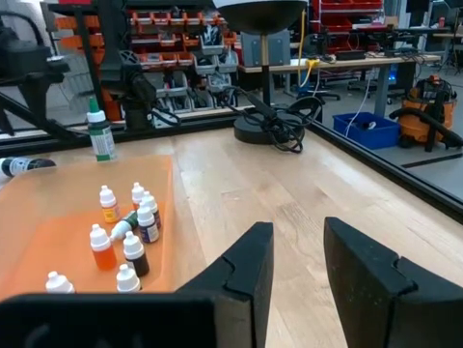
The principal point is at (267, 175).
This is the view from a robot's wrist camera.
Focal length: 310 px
Tell me the coordinates of the tiny white-topped bottle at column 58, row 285 in the camera's frame of reference, where the axes are x forward, y left, z up, in centimeters. -> 24.3, 16.6, -8.6
Describe the printed label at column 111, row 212's position with the gripper's fingertips as the reference point: three values x, y, z in centimeters, camera axes x forward, y left, z up. -> 27.6, 20.7, -2.6
